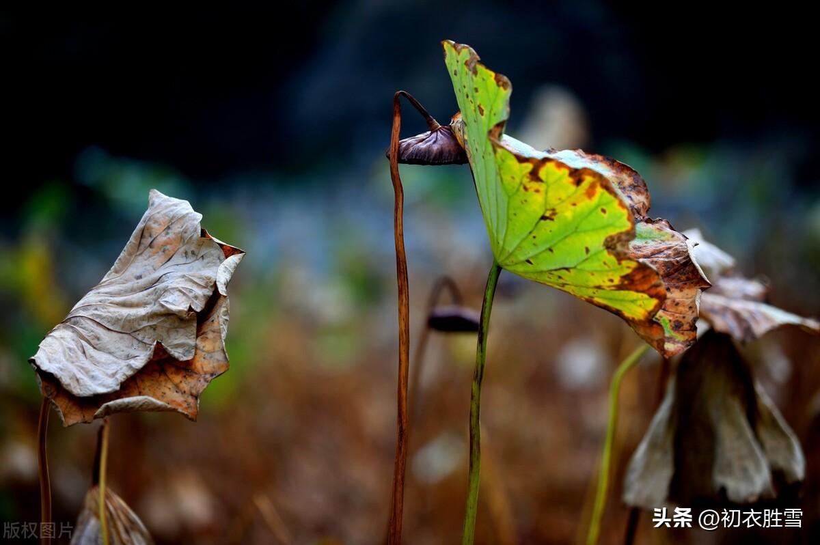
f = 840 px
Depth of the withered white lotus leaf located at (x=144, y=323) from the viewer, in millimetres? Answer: Roughly 796 millimetres
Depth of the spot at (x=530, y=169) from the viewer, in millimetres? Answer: Roughly 715 millimetres
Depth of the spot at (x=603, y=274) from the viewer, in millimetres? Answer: Roughly 747 millimetres
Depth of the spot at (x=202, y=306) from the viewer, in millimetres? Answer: Roughly 784 millimetres
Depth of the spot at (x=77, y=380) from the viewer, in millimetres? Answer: Roughly 743 millimetres
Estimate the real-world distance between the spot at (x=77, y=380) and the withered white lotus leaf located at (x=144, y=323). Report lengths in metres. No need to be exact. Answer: Roughly 0.08 metres
